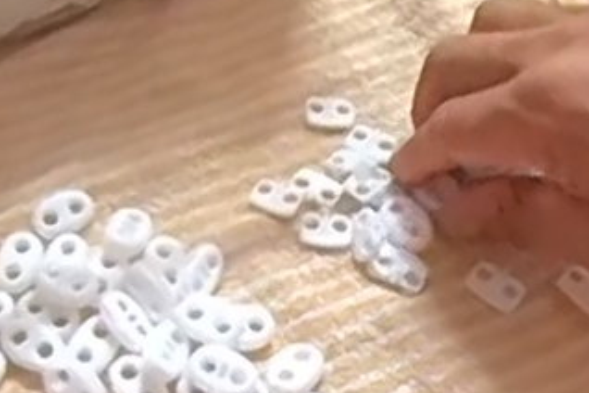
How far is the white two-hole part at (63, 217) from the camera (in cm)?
38.0
